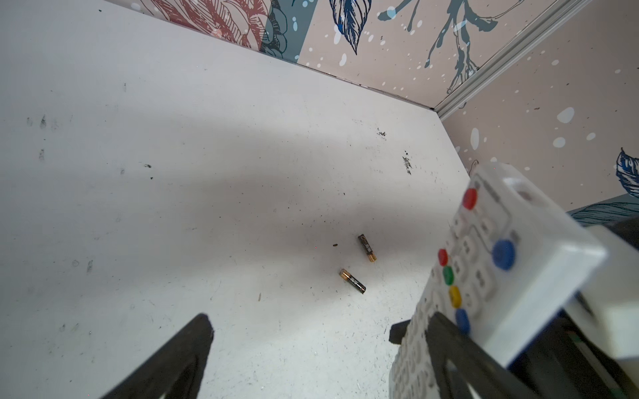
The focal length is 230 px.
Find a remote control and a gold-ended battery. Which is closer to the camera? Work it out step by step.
Remote control: pixel (478, 280), depth ≈ 7.9 cm
Gold-ended battery: pixel (344, 273), depth ≈ 32.0 cm
Depths: 7.9 < 32.0
Closer: remote control
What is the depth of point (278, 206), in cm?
32.2
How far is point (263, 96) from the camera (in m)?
0.400
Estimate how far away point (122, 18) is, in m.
0.327
